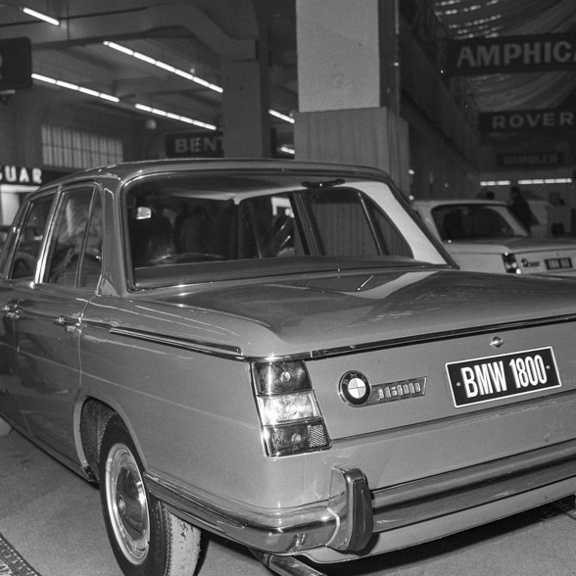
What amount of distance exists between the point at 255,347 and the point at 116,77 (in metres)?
27.3

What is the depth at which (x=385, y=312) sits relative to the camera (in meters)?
2.52

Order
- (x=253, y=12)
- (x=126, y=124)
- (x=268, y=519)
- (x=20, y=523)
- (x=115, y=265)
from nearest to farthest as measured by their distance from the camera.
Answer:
(x=268, y=519)
(x=115, y=265)
(x=20, y=523)
(x=253, y=12)
(x=126, y=124)

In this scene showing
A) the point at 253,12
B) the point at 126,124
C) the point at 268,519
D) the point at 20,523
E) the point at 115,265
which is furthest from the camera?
the point at 126,124

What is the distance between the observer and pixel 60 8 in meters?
18.2

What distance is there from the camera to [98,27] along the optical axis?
61.5 ft

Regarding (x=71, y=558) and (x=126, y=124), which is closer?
(x=71, y=558)

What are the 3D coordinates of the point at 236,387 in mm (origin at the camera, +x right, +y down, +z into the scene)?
(-144, 279, 2295)

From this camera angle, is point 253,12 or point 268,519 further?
point 253,12

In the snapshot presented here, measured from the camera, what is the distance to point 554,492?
2701 mm

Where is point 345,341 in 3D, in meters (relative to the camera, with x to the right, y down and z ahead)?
(0.16, 0.15, 2.32)

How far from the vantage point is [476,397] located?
2510 millimetres

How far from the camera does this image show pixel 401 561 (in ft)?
10.4

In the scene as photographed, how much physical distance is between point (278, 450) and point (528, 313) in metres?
0.99

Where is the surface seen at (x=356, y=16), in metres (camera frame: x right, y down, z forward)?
(0.65, -2.58, 7.85)

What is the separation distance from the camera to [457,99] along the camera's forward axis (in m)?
29.0

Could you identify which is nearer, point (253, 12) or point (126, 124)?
point (253, 12)

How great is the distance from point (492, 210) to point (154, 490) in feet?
24.9

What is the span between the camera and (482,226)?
934 cm

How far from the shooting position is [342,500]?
2236 millimetres

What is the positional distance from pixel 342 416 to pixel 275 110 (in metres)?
29.4

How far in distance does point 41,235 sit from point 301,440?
90.2 inches

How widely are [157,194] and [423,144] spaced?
25.0 metres
